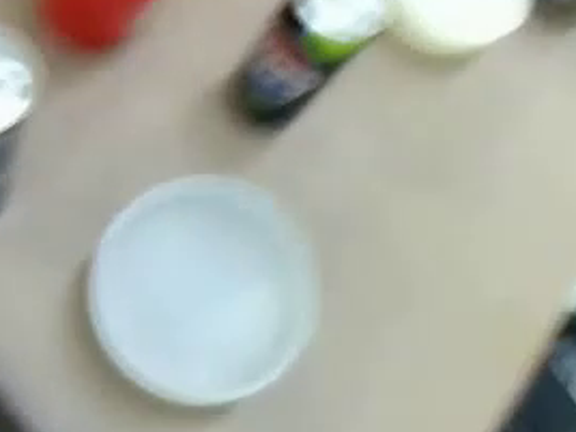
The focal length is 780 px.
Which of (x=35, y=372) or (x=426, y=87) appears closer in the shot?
(x=35, y=372)

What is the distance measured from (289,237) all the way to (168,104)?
10.9cm

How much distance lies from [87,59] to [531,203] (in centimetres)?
32.7

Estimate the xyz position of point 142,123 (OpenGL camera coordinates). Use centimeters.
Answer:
(-8.6, 5.5, -45.6)

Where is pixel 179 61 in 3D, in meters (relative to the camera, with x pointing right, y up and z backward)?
(-0.068, 0.096, -0.476)

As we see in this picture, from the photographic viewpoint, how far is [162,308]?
41.2 cm

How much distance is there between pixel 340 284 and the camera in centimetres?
47.8

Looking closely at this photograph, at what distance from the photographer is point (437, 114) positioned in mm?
544

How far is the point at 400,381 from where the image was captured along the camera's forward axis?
0.474 m

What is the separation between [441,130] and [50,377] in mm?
314

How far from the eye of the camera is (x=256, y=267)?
1.454ft

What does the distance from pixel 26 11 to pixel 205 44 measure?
11.4 centimetres

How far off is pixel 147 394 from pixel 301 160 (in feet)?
0.579

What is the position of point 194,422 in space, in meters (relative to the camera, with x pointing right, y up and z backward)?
(-0.052, -0.114, -0.419)

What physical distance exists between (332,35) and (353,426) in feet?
0.752

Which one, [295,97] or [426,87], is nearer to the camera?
[295,97]

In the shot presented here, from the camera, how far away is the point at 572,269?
54.7cm

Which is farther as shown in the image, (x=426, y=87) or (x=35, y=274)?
(x=426, y=87)

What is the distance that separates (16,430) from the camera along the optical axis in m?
0.362

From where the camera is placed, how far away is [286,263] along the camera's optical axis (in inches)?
17.75

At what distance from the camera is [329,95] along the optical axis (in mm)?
512
